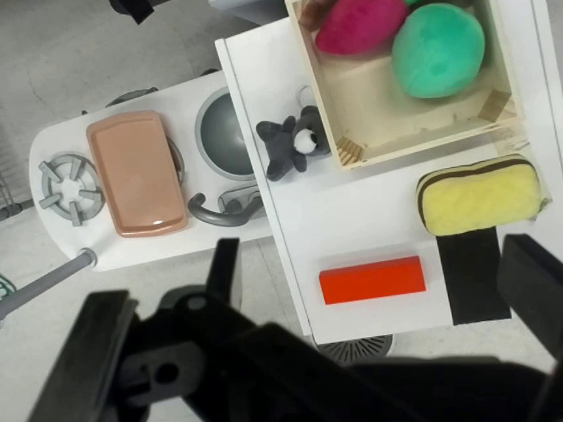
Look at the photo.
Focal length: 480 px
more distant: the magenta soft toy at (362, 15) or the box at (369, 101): box
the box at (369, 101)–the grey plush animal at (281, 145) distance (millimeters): 83
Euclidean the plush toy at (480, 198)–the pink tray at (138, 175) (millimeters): 667
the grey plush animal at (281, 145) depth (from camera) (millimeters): 401
